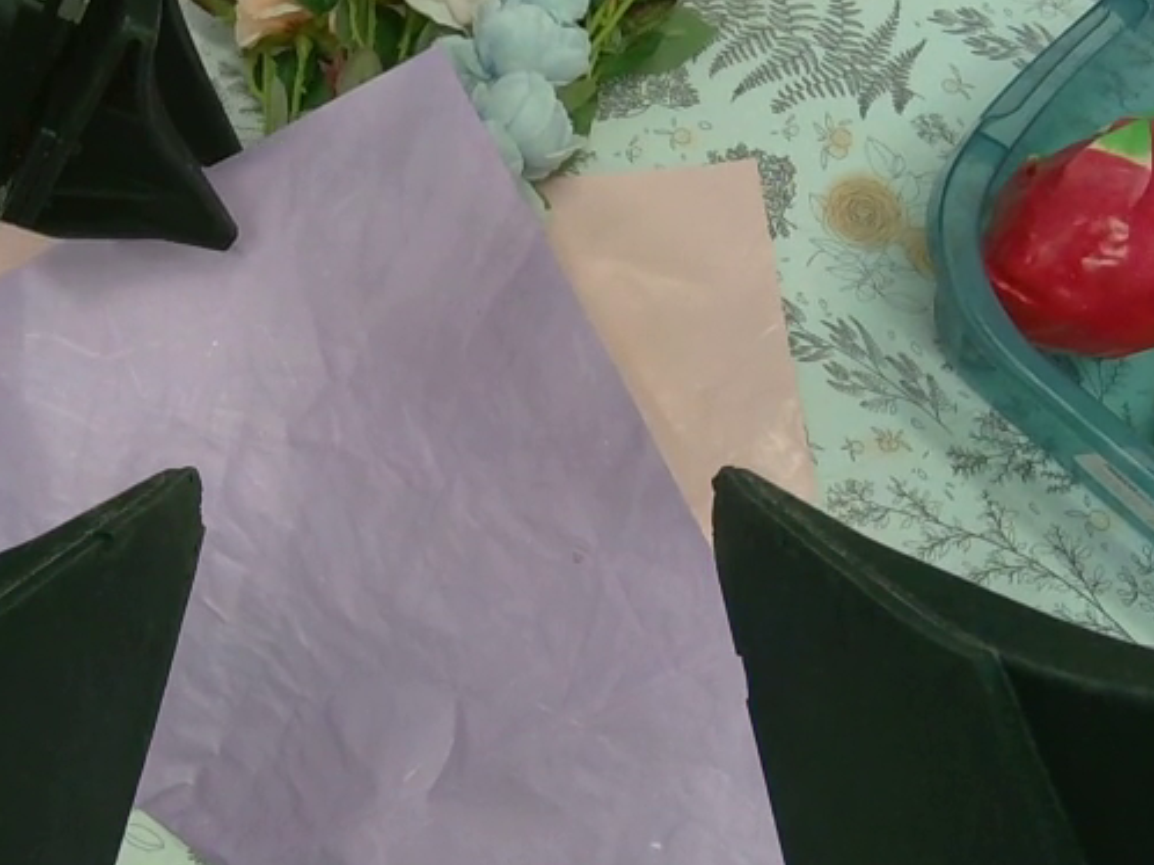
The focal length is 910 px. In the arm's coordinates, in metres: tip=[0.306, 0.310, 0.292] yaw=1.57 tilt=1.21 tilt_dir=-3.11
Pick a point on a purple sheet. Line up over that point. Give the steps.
Purple sheet: pixel (457, 687)
Where the gripper would land: (502, 606)
Offset right in the picture ~ -0.018 m
Offset up in the picture ~ -0.030 m
Picture right, in the arm's axes = (cos(yaw), sin(yaw)) = (cos(1.57), sin(1.57)) = (0.001, 1.000)
Picture up, in the arm's axes = (-sin(yaw), cos(yaw)) = (-1.000, 0.001)
Move = offset right * picture right + offset up * picture up = -0.018 * (0.001, 1.000) + (-0.030) * (-1.000, 0.001) = (0.030, -0.018) m
Goal = tip + move = (0.306, 0.310) + (0.030, -0.018) = (0.336, 0.292) m
Distance to move = sqrt(0.030**2 + (-0.018)**2) = 0.035 m
Lined up before the move (within 0.02 m)? 0.035 >= 0.02, so no
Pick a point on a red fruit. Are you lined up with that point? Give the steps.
Red fruit: pixel (1097, 228)
Where the gripper would land: (502, 606)
Offset right in the picture ~ 0.236 m
Offset up in the picture ~ 0.139 m
Picture right, in the arm's axes = (cos(yaw), sin(yaw)) = (cos(1.57), sin(1.57)) = (0.001, 1.000)
Picture up, in the arm's axes = (-sin(yaw), cos(yaw)) = (-1.000, 0.001)
Move = offset right * picture right + offset up * picture up = 0.236 * (0.001, 1.000) + 0.139 * (-1.000, 0.001) = (-0.139, 0.236) m
Goal = tip + move = (0.306, 0.310) + (-0.139, 0.236) = (0.167, 0.546) m
Distance to move = sqrt((-0.139)**2 + 0.236**2) = 0.274 m
Lined up (within 0.02 m)? 0.274 >= 0.02, so no
